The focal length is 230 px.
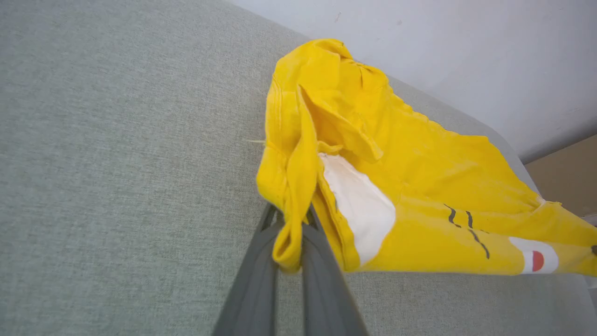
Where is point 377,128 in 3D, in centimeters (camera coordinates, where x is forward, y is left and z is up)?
(25.5, -8.9, 3.7)

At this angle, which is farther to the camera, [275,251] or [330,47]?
[330,47]

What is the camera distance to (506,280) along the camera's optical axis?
0.856 feet

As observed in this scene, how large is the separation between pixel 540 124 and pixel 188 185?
1.111 meters

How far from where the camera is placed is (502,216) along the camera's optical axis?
25.1 centimetres

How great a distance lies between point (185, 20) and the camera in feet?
0.794

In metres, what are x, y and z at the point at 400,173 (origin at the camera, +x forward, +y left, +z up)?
(0.244, -0.109, -0.013)

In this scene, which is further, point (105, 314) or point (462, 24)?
point (462, 24)

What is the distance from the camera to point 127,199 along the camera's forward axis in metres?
0.136

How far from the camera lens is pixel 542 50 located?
1.723 ft

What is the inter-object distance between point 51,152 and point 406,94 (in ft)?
1.440

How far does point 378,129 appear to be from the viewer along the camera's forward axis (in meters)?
0.258

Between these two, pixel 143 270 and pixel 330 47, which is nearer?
pixel 143 270

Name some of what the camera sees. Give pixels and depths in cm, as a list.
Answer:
- pale wall [466, 56]: 54.3 cm

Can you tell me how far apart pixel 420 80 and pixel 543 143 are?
0.702 meters

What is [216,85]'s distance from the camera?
0.208 metres

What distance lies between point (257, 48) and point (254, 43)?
10 millimetres

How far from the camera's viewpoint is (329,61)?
0.782ft
